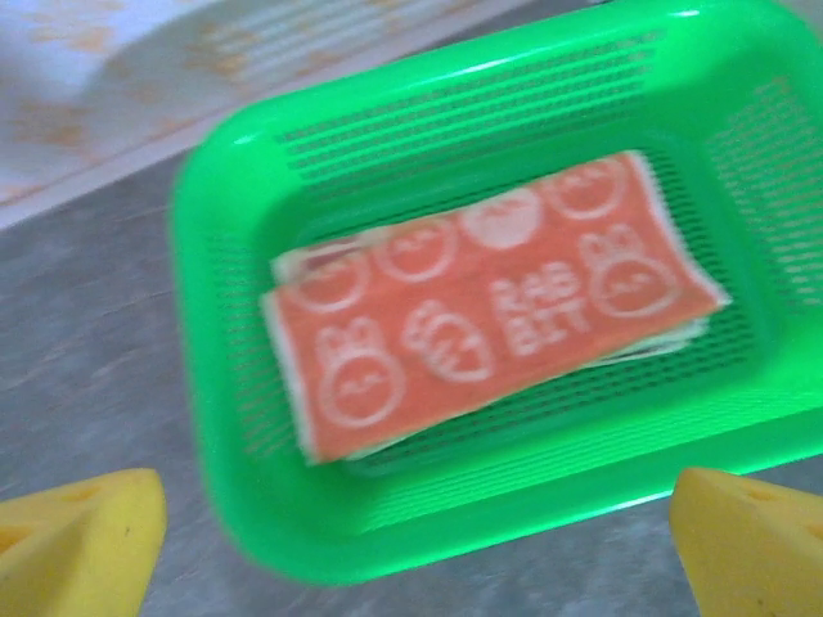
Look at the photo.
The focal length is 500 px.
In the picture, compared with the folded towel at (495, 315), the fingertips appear lower.
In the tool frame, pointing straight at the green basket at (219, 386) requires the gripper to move down.
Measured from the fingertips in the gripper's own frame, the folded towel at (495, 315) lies 4.8 cm right, 6.8 cm down and 20.4 cm forward.
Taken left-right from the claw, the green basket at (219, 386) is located 10.1 cm left.
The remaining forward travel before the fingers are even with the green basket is 14.4 cm.
